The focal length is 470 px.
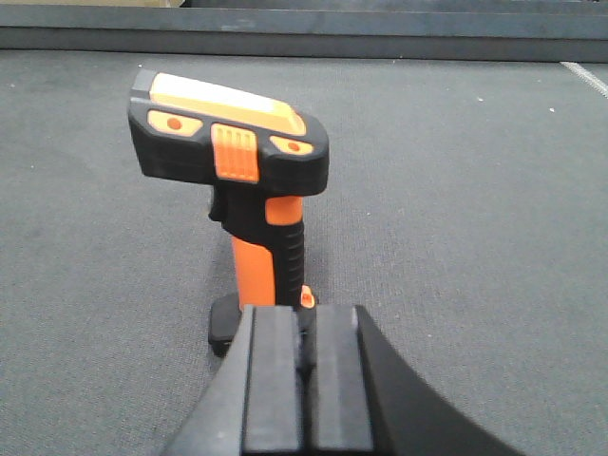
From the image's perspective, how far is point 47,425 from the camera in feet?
0.937

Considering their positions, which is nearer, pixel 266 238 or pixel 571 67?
pixel 266 238

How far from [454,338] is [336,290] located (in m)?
0.094

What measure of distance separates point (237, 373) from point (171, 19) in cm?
85.0

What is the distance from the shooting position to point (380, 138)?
23.33 inches

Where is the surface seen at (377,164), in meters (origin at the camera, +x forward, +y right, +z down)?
(0.539, 0.085, -0.058)

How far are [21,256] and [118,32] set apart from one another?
568mm

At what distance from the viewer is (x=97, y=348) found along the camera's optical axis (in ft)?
1.088

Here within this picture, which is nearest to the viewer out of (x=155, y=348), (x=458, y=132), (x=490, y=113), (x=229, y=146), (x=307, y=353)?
(x=307, y=353)

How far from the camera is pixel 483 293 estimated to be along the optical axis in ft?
1.226

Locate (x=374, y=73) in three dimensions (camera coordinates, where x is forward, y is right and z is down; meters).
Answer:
(0.772, 0.116, -0.232)

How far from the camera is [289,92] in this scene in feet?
2.333

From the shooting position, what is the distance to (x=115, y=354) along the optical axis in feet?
1.073

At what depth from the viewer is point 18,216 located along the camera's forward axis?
0.460m

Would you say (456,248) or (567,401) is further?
(456,248)

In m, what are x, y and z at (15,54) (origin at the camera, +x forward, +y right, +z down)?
(0.847, -0.513, -0.287)

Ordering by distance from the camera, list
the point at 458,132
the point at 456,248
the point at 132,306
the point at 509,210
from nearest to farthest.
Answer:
1. the point at 132,306
2. the point at 456,248
3. the point at 509,210
4. the point at 458,132

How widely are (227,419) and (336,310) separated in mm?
40

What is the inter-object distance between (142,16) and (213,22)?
0.123 metres

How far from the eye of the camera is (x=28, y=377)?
0.313 m

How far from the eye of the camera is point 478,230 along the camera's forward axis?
438 mm

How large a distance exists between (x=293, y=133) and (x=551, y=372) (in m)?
0.234

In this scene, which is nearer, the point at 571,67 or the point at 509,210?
the point at 509,210
